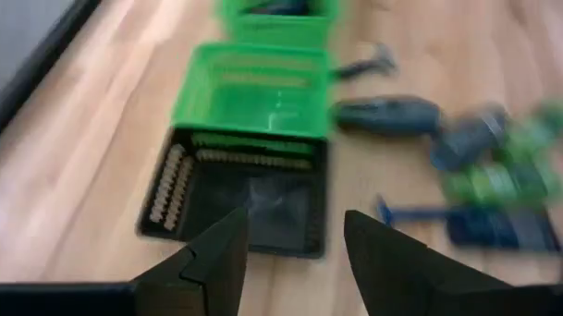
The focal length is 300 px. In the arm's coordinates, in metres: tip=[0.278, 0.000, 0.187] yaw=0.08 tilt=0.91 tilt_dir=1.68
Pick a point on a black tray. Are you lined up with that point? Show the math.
Black tray: pixel (239, 200)
Going straight down, the gripper lands at: (288, 300)
Gap right in the image ≈ -0.046 m
Gap up in the image ≈ 0.094 m
Image right, in the arm's axes = (cos(yaw), sin(yaw)) = (cos(0.08), sin(0.08)) = (0.997, 0.080)
Image up, in the arm's axes = (-sin(yaw), cos(yaw)) = (-0.080, 0.997)
Move = gap right × image right + gap up × image up = -0.046 × (0.997, 0.080) + 0.094 × (-0.080, 0.997) = (-0.053, 0.090) m
Goal = tip + move = (0.278, 0.000) + (-0.053, 0.090) = (0.225, 0.090) m
Length of the move = √((-0.053)² + 0.090²) = 0.104 m
Lined up (within 0.02 m)? 0.104 ≥ 0.02, so no
